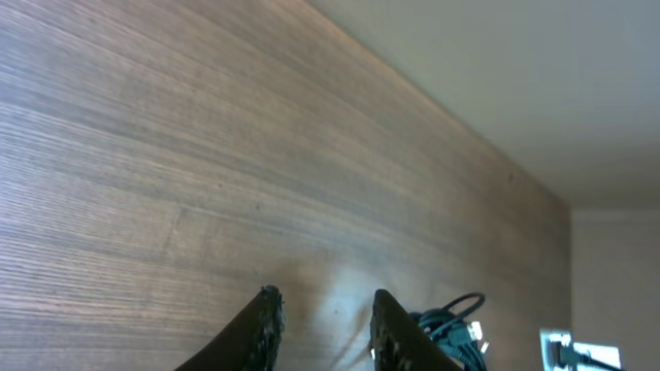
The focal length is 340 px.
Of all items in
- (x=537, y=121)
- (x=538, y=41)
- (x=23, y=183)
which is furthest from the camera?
(x=537, y=121)

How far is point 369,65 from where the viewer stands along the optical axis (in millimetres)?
467

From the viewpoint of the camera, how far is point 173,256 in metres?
0.287

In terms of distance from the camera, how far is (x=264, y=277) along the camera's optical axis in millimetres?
336

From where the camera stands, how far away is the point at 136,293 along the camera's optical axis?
0.878 feet

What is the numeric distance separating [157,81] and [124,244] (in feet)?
0.470

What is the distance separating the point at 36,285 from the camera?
0.760 ft

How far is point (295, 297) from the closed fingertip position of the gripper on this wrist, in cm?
27.5

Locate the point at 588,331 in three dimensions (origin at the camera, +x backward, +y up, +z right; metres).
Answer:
(-0.773, -0.339, 0.602)

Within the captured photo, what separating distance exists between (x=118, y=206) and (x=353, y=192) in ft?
0.827

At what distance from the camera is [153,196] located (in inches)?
11.13

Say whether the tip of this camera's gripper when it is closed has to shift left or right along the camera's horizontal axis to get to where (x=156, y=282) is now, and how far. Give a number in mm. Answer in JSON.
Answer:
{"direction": "left", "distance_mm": 144}

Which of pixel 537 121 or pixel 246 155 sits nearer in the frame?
pixel 246 155

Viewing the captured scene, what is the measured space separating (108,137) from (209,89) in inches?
3.94

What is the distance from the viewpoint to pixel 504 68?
456 mm

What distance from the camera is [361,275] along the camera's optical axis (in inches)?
16.30

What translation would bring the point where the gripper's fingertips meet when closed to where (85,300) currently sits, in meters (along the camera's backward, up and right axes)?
(-0.151, -0.051, -0.182)

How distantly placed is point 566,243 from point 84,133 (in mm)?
996

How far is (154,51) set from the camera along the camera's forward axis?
296 millimetres

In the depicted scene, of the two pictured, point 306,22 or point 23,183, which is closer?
point 23,183

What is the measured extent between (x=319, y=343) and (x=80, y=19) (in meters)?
0.374

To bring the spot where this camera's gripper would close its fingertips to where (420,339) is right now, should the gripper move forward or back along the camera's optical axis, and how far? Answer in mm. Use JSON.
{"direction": "back", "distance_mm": 31}

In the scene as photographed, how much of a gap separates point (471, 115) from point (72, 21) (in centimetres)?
54.9

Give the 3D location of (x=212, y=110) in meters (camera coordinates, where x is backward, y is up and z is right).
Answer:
(-0.324, 0.073, -0.114)

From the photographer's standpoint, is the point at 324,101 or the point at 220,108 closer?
the point at 220,108

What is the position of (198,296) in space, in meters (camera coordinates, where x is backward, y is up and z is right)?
(-0.296, -0.098, -0.117)

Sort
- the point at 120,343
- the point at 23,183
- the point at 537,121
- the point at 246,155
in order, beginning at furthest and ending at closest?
the point at 537,121, the point at 246,155, the point at 120,343, the point at 23,183
